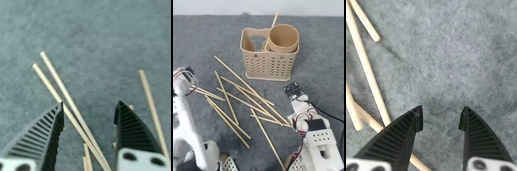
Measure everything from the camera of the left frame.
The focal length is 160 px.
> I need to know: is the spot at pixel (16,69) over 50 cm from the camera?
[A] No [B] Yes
[A]
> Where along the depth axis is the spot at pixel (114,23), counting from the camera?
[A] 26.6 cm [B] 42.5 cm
[A]
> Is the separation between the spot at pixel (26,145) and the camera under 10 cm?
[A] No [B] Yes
[B]
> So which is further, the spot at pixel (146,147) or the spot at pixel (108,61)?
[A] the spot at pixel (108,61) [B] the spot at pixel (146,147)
[A]
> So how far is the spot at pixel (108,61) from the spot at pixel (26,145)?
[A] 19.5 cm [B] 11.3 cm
[A]
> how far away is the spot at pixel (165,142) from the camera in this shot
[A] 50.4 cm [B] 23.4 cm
[B]
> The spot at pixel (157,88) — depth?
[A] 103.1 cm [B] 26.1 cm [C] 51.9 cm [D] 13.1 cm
[B]
